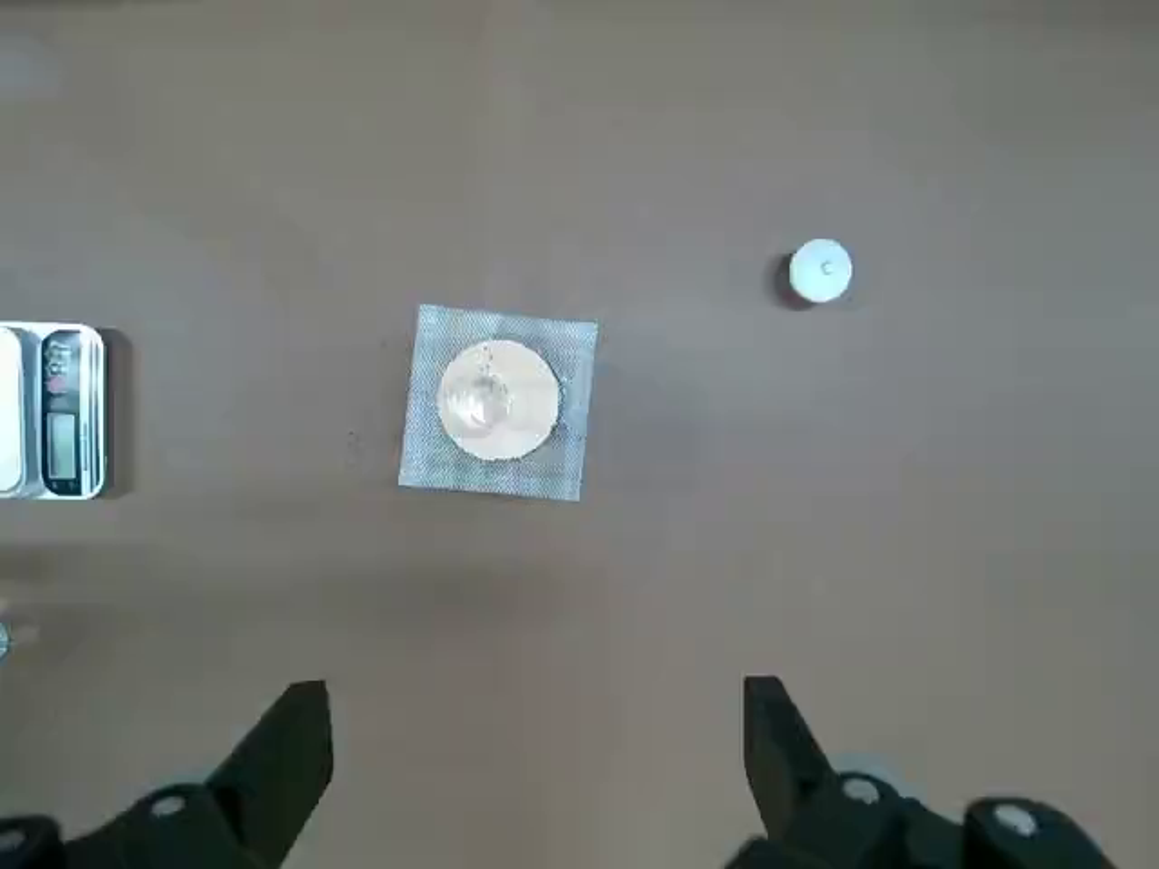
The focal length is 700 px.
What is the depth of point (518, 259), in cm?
60.3
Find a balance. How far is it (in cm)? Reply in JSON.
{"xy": [55, 444], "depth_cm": 57.9}
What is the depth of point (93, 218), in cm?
59.8
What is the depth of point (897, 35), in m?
0.595
